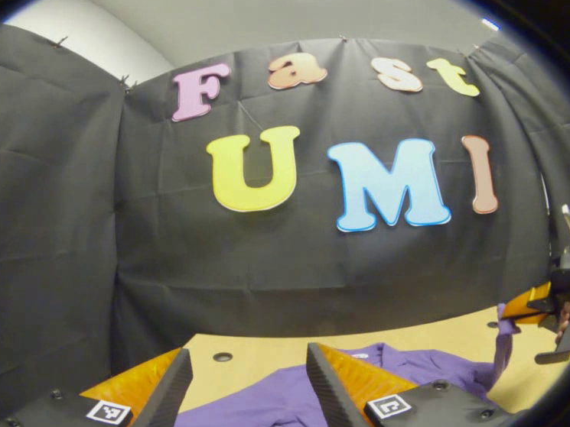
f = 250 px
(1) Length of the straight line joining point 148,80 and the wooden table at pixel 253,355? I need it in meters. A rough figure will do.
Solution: 1.73
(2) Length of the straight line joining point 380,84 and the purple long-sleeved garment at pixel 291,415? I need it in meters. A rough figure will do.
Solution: 1.27
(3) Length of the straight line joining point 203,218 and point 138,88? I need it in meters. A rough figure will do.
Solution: 1.15
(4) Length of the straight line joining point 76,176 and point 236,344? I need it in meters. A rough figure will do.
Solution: 1.05
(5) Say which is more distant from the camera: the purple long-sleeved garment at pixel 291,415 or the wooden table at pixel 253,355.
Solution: wooden table
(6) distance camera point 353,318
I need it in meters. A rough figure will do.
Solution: 0.73
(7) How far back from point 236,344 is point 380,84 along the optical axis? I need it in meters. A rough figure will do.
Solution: 0.22
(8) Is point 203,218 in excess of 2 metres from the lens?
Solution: no
